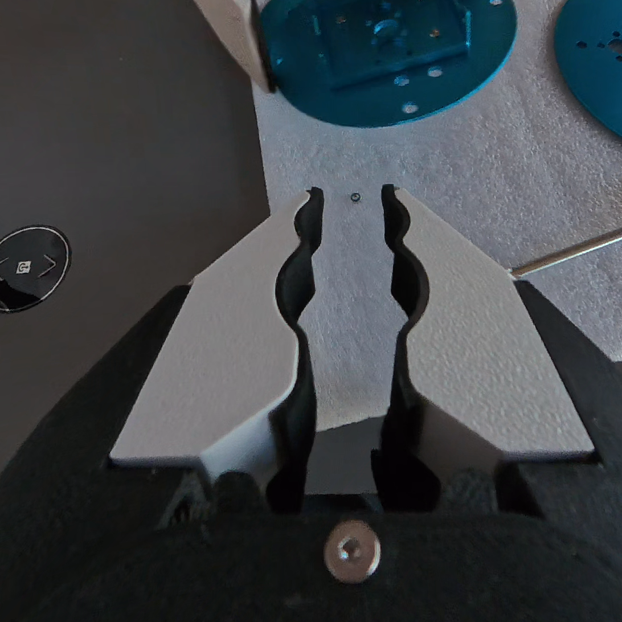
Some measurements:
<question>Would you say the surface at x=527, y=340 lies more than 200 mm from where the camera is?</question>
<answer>nope</answer>
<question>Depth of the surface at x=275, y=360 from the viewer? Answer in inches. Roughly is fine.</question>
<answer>The camera is 3 in from the surface at x=275, y=360.</answer>
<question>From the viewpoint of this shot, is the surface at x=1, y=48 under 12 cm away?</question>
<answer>nope</answer>
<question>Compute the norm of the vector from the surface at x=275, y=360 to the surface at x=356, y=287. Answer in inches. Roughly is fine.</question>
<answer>I'd say 3 in.</answer>
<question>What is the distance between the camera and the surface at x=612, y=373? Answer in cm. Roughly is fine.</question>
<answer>That's 7 cm.</answer>
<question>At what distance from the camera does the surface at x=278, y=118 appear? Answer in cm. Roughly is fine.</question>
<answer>It's 18 cm away.</answer>
